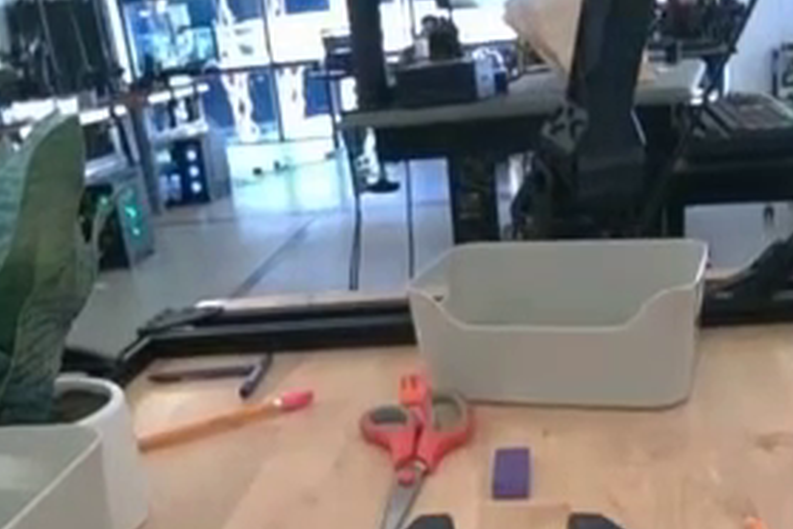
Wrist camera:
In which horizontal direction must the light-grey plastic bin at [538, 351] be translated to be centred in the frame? Left
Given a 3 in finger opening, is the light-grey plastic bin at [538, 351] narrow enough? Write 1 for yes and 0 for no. 0
